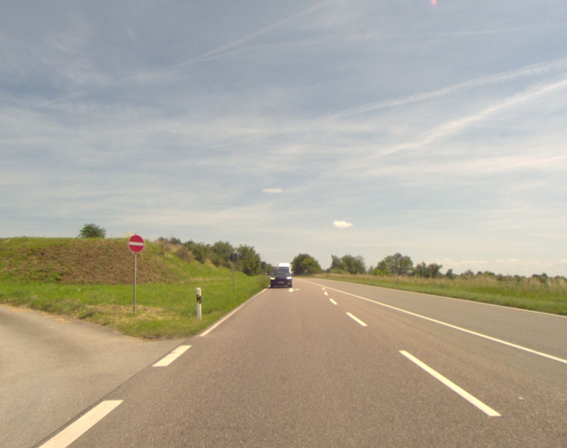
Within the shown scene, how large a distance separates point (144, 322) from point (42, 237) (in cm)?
2264

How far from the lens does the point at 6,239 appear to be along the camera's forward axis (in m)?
30.1

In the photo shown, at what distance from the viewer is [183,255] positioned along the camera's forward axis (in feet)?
112

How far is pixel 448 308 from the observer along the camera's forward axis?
1485 centimetres

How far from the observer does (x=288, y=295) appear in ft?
76.4

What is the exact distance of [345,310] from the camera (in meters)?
14.6

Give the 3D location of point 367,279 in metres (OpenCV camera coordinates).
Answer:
(9.18, 6.21, 42.91)

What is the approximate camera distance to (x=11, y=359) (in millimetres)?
7504

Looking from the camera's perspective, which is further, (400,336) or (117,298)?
(117,298)

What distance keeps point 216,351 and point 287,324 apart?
3.67m

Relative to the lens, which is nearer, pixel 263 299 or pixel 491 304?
pixel 491 304

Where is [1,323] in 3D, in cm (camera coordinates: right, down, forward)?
(-883, 311, 1191)

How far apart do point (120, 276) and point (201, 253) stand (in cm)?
1658

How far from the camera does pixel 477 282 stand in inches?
835

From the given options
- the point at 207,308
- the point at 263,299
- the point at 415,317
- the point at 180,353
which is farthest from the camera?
the point at 263,299

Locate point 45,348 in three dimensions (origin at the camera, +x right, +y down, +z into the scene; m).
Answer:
(-5.36, 2.80, 8.51)

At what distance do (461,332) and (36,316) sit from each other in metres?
13.8

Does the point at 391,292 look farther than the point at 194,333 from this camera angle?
Yes

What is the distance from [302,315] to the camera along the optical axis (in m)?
13.5

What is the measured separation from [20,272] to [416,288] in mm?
25098

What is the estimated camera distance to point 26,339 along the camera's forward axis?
9.57 meters

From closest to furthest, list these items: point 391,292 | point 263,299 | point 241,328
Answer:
point 241,328 < point 263,299 < point 391,292

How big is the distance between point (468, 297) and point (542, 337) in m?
9.44
